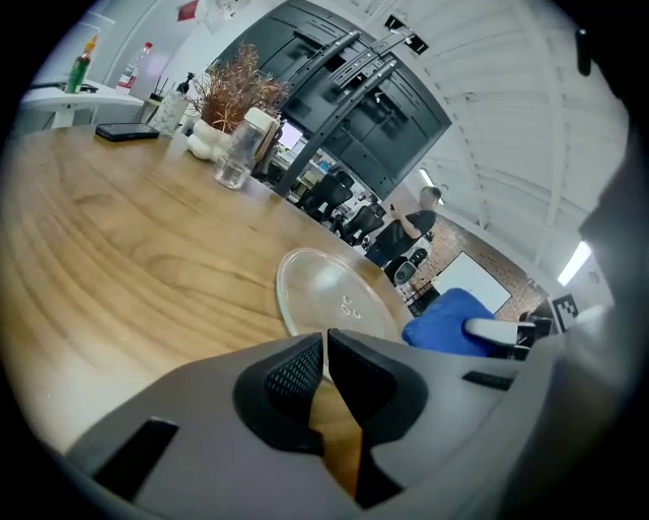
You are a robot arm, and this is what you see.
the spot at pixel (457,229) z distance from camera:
3092 mm
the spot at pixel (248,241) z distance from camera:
199 mm
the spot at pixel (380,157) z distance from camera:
640 mm
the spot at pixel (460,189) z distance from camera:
2530 mm
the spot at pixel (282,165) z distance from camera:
1769 mm
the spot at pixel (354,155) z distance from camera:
612 mm
